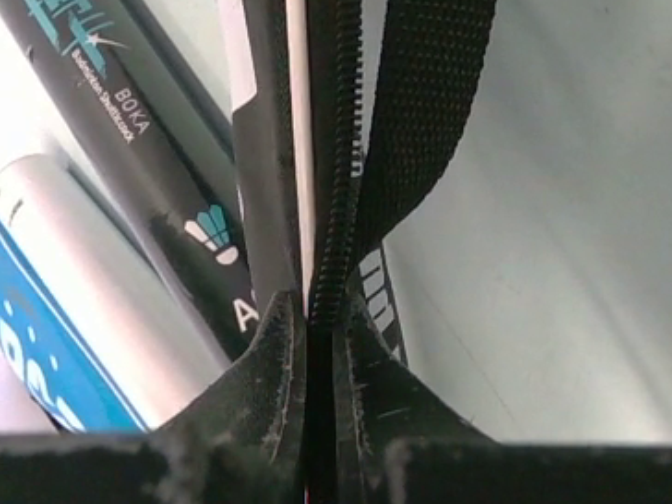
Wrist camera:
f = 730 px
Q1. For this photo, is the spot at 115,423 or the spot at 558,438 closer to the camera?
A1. spot at 558,438

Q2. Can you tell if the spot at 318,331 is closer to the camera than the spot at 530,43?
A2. yep

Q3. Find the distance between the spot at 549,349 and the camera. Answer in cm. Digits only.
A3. 27.5

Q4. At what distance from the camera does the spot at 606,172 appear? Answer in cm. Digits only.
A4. 23.1

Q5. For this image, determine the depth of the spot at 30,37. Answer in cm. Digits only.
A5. 38.9

